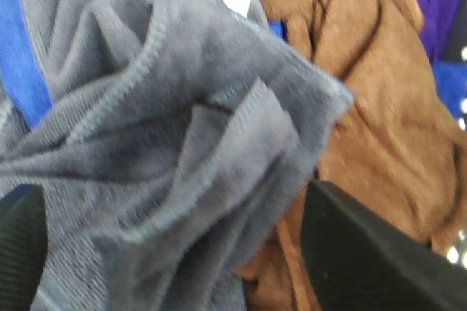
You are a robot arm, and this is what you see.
How far must the end effector move forward until its tips are level with the cloth at [184, 131]?
Answer:
3 inches.
